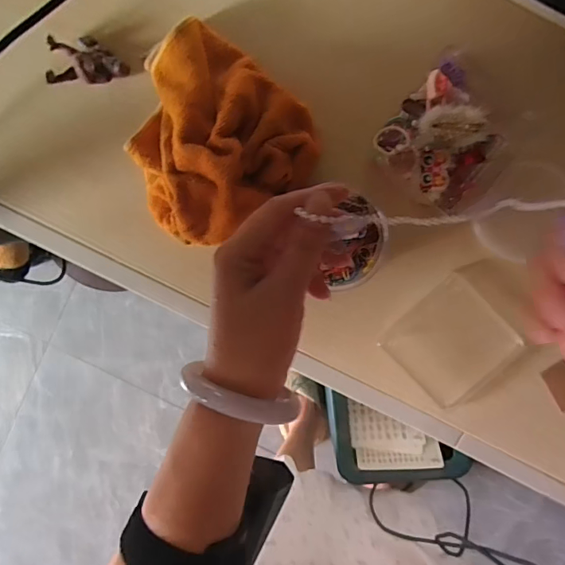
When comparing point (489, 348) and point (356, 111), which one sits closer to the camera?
point (489, 348)

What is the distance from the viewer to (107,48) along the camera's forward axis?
0.37m

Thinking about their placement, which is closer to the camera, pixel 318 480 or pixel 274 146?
pixel 274 146

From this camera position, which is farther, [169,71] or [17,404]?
[17,404]

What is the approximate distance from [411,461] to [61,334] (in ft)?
2.58

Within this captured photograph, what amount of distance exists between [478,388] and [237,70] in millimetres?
342

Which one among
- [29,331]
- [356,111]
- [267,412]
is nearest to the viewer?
[267,412]

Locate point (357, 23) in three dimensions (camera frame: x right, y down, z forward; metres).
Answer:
(0.072, -0.249, 0.432)

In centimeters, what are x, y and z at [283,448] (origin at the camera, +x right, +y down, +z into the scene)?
(0.2, 32.0, 86.6)

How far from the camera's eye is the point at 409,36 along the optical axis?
1.409ft

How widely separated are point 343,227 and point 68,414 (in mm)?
1011

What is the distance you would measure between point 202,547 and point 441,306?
0.27 metres

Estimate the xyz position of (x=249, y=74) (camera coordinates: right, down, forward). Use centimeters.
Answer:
(-2.6, -16.5, 35.6)

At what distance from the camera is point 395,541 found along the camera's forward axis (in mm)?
632

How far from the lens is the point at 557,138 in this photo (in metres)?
0.46

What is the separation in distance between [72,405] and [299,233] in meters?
0.99

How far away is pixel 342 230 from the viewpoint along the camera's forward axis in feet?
0.79

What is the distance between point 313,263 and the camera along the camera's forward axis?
241mm

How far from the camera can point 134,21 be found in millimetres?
375

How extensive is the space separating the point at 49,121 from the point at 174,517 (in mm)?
334

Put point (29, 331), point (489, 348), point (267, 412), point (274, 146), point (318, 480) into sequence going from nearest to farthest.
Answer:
point (267, 412)
point (274, 146)
point (489, 348)
point (318, 480)
point (29, 331)

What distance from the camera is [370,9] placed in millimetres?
422

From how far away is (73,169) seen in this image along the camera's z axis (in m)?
0.40
